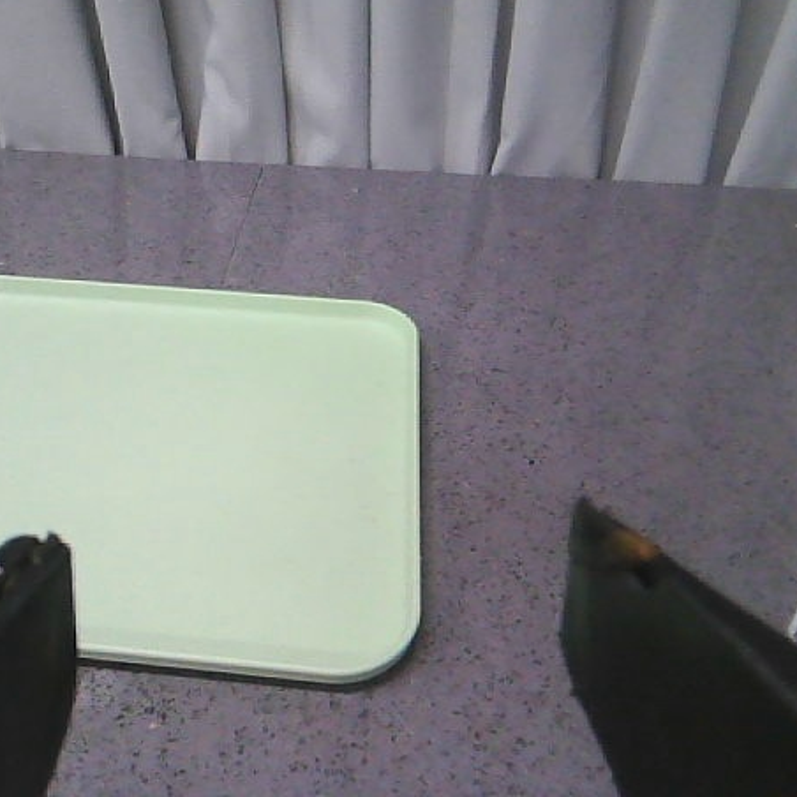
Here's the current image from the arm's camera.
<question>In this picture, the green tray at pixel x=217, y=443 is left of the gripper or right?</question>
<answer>Hmm, left.</answer>
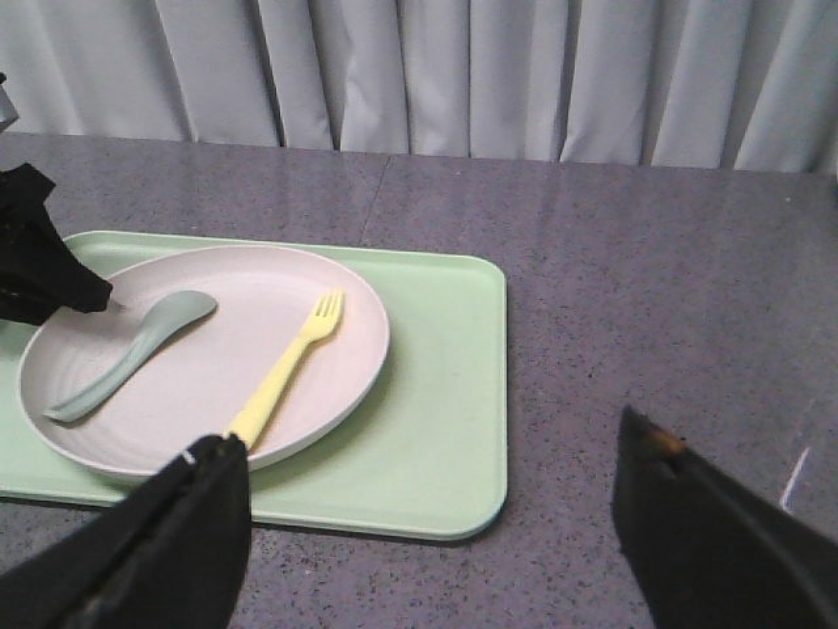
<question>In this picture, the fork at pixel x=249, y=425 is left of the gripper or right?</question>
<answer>Hmm, left.</answer>
